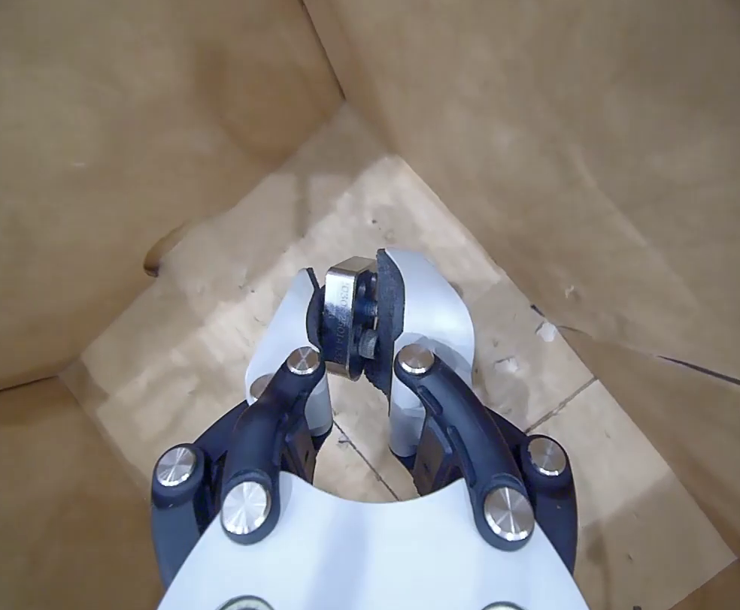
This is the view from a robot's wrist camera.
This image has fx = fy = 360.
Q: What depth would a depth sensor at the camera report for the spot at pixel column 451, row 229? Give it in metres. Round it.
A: It's 0.17 m away.
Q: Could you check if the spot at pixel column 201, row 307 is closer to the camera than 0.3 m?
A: yep
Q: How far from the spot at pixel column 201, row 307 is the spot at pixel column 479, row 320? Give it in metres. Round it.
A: Looks like 0.14 m.
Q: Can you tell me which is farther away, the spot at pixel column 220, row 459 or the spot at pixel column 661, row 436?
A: The farther one is the spot at pixel column 661, row 436.
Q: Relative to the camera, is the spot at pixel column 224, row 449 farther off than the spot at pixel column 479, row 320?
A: nope
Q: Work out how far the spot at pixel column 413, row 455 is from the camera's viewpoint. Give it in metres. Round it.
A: About 0.09 m.
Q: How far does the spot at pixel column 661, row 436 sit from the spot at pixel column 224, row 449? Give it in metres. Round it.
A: Just about 0.17 m.
